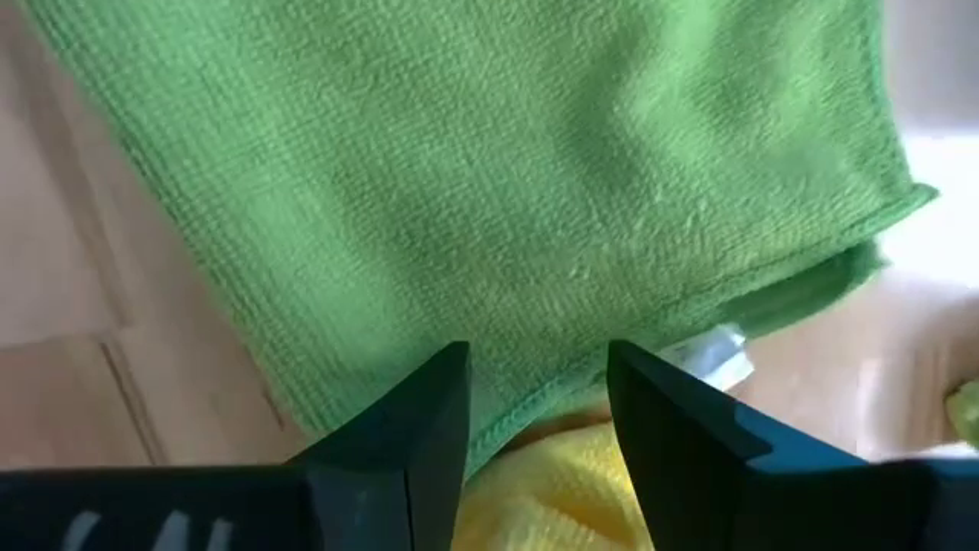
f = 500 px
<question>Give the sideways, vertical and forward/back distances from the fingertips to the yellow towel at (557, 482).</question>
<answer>Right 0.3 centimeters; down 3.0 centimeters; back 0.5 centimeters.</answer>
